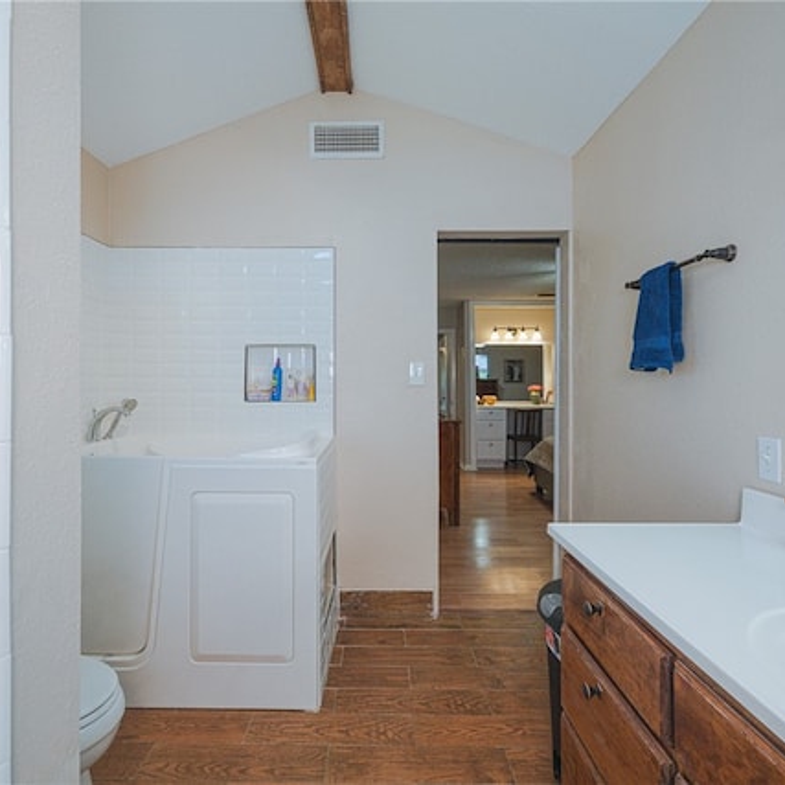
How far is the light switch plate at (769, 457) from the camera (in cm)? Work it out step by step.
Opposite edges: (769, 437), (770, 483)
Actual size: about 11.4 cm
Size in the image = sqrt((770 - 769)^2 + (483 - 437)^2) = 46 px
Focal length: about 560 px
Distance = focal length * actual size / size in the image = 560 * 11.4 / 46 = 138.8 cm
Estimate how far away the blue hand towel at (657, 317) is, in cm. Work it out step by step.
Opposite edges: (668, 261), (668, 372)
Actual size: about 34.7 cm
Size in the image = 372 - 261 = 111 px
Distance = focal length * actual size / size in the image = 560 * 34.7 / 111 = 175.1 cm
